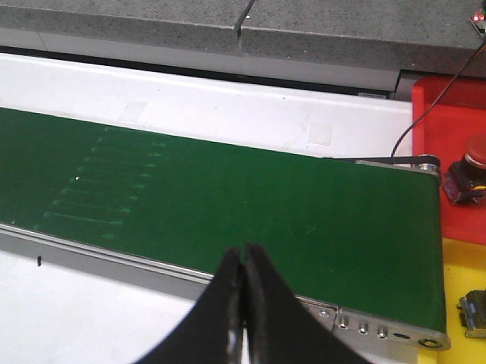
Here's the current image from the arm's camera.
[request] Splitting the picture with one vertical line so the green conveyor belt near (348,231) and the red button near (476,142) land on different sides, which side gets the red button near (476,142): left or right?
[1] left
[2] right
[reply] 2
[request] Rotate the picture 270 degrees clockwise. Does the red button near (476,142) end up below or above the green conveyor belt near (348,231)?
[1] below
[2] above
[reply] 2
